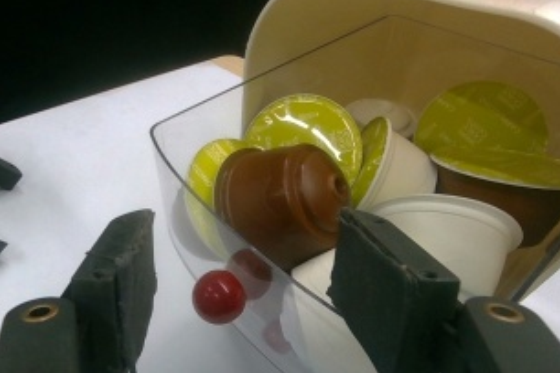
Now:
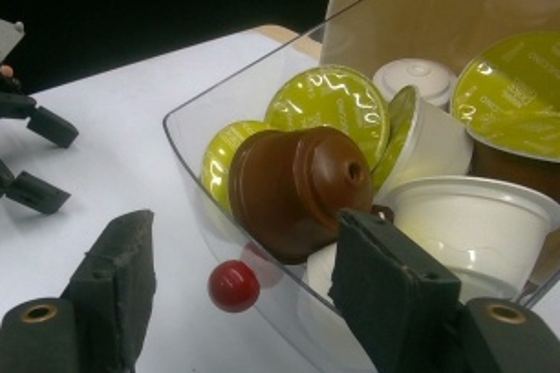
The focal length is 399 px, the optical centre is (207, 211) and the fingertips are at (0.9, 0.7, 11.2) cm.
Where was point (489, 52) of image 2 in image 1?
[446, 94]
